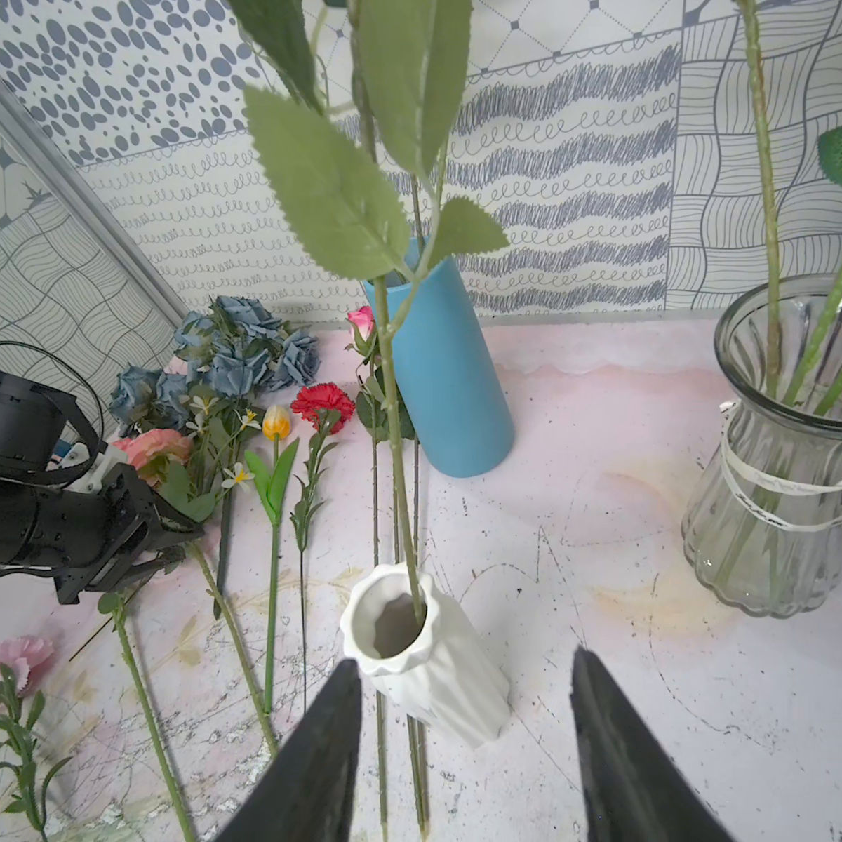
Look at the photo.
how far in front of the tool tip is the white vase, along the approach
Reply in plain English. 9.7 centimetres more.
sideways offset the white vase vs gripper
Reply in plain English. 1.1 centimetres to the left.
